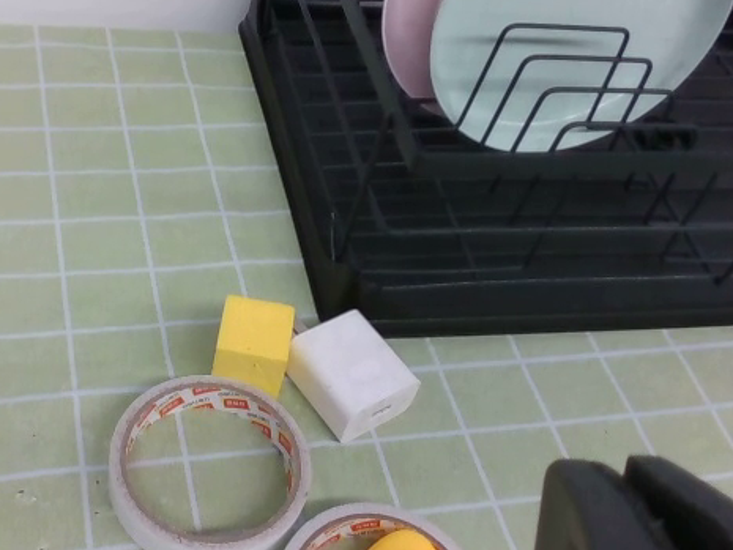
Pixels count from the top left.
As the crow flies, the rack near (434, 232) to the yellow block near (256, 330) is 101mm.
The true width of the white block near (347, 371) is 49mm.
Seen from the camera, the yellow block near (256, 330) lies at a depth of 473mm.
